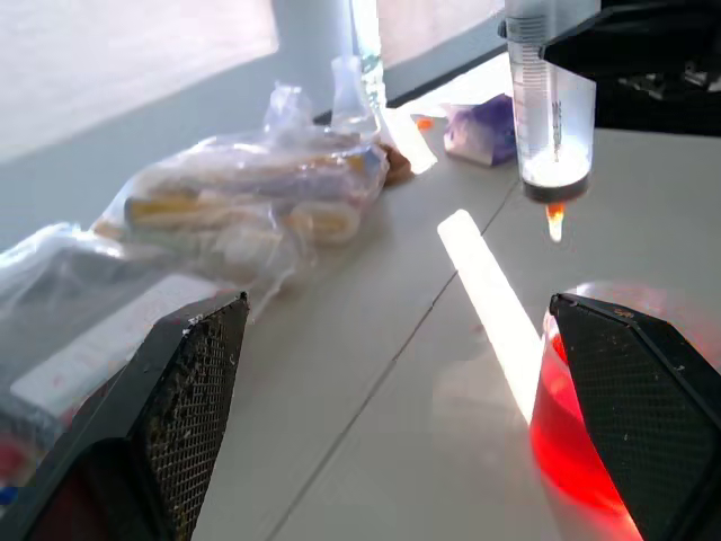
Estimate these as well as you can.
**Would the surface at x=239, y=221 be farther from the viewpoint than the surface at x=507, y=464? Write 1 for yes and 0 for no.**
1

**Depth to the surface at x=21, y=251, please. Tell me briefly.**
It's 507 mm away.

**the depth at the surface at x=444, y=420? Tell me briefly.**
Approximately 320 mm.

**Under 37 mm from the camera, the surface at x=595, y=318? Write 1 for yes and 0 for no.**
0

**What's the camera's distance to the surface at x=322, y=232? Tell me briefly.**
The camera is 492 mm from the surface at x=322, y=232.

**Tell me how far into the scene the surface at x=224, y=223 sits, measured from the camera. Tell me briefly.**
Close to 473 mm.

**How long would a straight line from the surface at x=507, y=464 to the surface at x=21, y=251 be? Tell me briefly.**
Somewhere around 554 mm.

